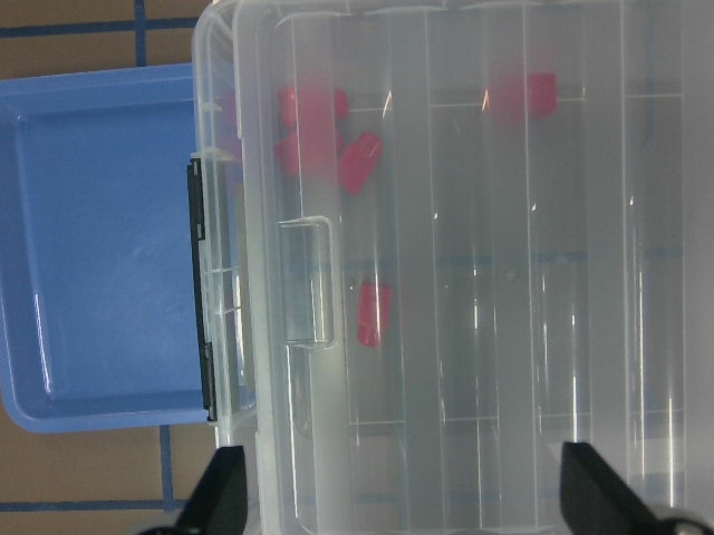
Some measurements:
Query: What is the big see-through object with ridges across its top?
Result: A clear plastic storage container
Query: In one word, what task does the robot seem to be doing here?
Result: Sorting
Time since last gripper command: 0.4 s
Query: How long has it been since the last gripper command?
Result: It has been 0.4 seconds since the last gripper command.
Query: From where this photo was taken, how far away is the black latch at [201, 289]? No need to be exact.
Result: about 324 millimeters
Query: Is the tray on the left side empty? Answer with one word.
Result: Yes
